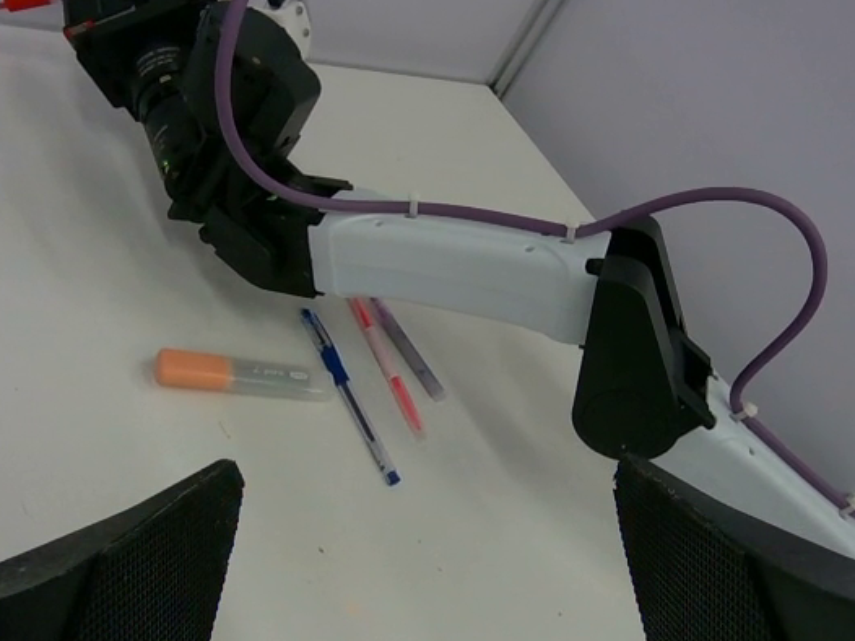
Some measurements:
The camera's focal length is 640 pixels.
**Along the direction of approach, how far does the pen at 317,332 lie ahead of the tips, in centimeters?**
25.9 cm

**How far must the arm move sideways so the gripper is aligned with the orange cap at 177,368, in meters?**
0.155 m to the left

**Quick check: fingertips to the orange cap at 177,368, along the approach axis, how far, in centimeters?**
18.4 cm

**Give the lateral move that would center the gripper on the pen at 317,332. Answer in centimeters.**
8.2 cm to the left

